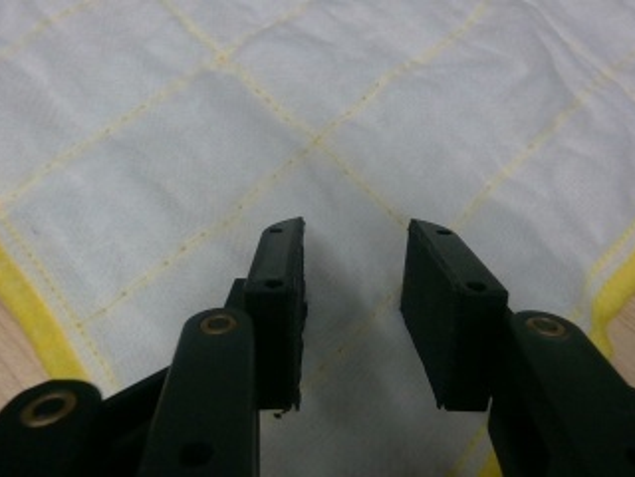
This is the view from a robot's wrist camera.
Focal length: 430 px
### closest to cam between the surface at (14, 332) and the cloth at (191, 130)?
It looks like the surface at (14, 332) is nearer.

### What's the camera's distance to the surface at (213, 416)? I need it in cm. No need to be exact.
Roughly 5 centimeters from the viewpoint.

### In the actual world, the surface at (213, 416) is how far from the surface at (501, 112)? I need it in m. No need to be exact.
About 0.15 meters.

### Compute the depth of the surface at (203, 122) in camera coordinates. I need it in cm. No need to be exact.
The depth is 16 centimeters.

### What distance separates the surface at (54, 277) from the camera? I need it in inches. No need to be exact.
Looks like 5 inches.

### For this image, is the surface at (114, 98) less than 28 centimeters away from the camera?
yes

